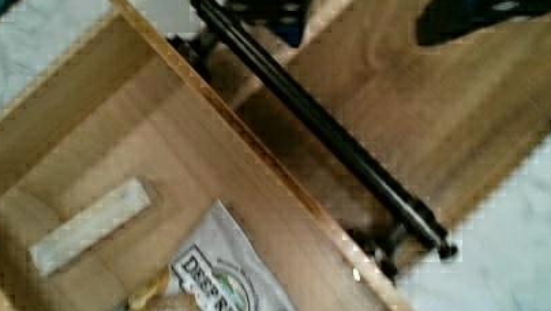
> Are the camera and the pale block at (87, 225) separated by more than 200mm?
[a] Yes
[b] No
a
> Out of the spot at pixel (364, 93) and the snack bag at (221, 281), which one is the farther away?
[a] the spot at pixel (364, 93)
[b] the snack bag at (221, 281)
a
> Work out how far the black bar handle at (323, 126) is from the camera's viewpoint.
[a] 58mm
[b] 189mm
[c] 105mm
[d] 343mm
d
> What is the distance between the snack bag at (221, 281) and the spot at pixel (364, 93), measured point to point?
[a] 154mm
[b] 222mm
b
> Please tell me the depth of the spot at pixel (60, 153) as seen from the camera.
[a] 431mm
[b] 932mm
a
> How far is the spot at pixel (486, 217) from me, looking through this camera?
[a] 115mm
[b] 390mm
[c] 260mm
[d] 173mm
b
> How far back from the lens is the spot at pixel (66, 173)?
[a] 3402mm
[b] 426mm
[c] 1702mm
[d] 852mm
b
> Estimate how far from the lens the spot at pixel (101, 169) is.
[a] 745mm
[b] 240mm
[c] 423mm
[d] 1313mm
c
